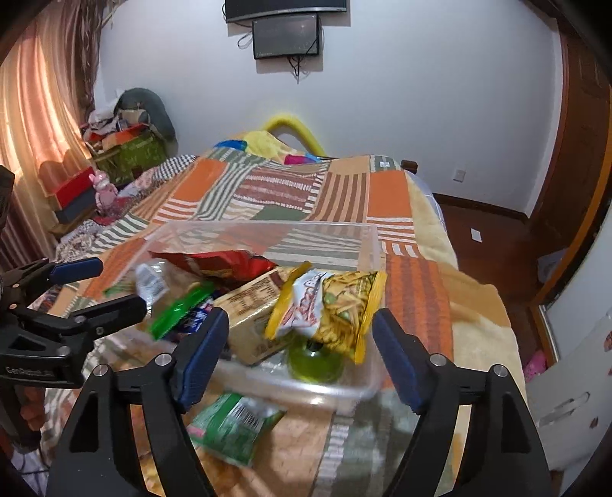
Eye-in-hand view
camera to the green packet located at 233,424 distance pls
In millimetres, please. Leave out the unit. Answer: 123
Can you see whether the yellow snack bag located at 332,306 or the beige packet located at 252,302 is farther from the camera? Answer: beige packet
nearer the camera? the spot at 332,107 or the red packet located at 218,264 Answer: red packet located at 218,264
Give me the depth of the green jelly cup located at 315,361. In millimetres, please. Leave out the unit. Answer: 163
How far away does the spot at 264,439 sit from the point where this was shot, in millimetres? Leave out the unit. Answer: 139
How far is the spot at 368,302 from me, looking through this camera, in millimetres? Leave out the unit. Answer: 148
